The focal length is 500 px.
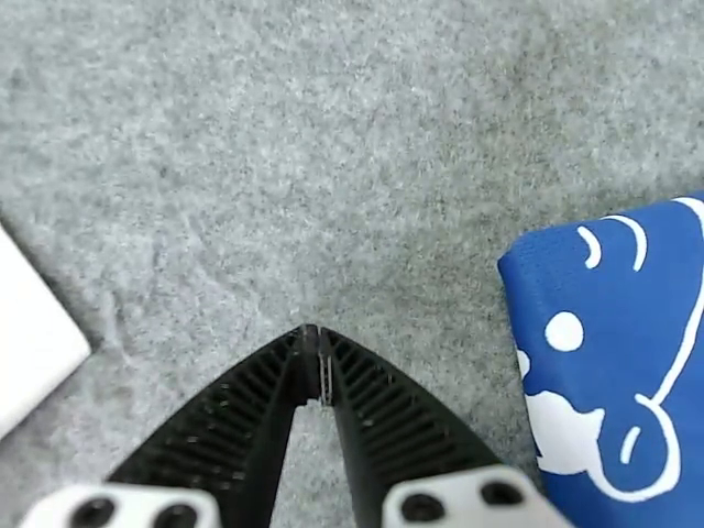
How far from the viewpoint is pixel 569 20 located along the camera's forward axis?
191 millimetres

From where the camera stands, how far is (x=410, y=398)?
0.332ft

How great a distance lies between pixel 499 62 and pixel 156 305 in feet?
0.50

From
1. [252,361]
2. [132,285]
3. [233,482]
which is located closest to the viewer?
[233,482]

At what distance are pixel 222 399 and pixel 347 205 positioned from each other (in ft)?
0.31

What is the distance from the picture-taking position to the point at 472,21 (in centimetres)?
18.9

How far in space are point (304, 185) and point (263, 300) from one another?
0.144ft

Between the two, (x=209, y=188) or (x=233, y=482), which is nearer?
(x=233, y=482)

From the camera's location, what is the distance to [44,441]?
6.67 inches

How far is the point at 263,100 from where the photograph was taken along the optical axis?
0.18 m

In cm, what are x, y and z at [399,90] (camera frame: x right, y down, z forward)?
(2.3, -6.2, 18.5)

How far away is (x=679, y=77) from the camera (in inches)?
7.52

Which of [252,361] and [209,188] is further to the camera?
[209,188]

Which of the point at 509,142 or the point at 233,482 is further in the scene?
the point at 509,142

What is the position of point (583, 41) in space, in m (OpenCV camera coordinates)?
(0.093, -0.082, 0.191)

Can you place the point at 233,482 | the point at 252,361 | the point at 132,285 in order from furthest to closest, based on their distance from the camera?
the point at 132,285 > the point at 252,361 > the point at 233,482

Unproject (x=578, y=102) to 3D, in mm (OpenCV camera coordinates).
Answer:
(90, -58, 188)

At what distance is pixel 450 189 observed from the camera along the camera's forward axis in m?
0.18

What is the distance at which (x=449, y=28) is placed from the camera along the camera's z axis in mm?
188

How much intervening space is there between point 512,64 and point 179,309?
15.1 cm

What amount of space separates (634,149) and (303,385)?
0.15 metres

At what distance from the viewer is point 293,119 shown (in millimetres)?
183
